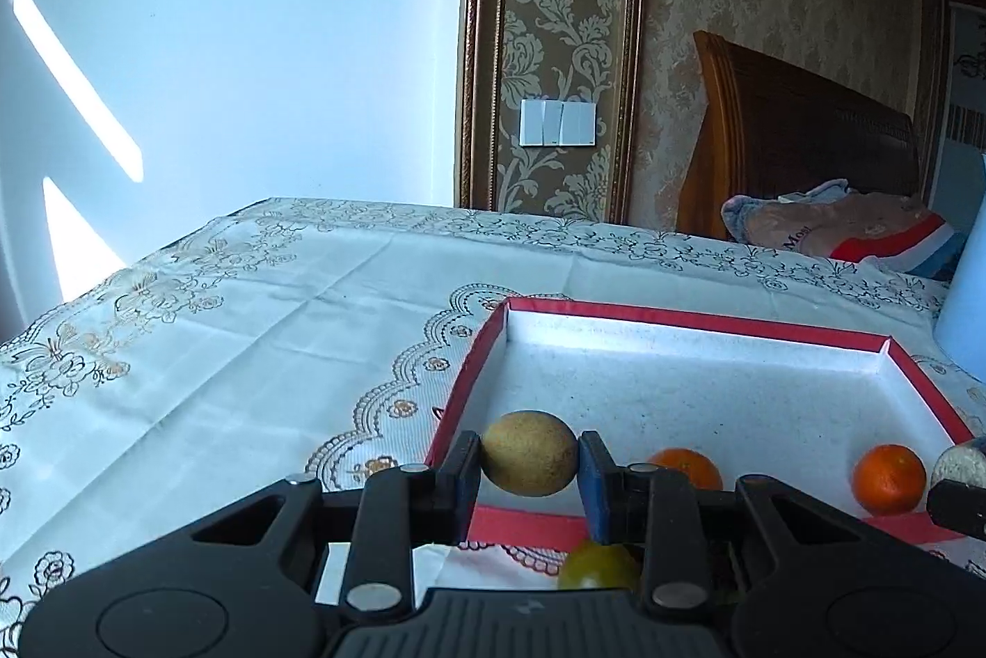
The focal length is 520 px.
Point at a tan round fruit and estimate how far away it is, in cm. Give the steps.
Position in the image: (527, 447)
Edge pixels: (529, 411), (529, 496)
Size in the image = 496 − 411 = 85 px
Real size ≈ 2.4 cm
Depth = focal length × real size / size in the image = 520 × 2.4 / 85 = 14.7 cm
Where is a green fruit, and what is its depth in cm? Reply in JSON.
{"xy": [589, 567], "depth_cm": 18.2}
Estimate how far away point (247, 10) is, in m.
0.653
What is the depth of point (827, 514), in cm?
7.8
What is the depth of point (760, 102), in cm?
121.1
